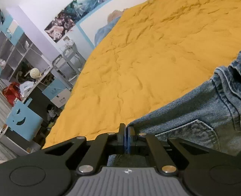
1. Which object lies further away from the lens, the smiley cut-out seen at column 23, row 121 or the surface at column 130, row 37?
The smiley cut-out seen at column 23, row 121.
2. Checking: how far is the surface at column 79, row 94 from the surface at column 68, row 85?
1124 millimeters.
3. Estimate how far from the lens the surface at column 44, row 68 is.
1888 millimeters.
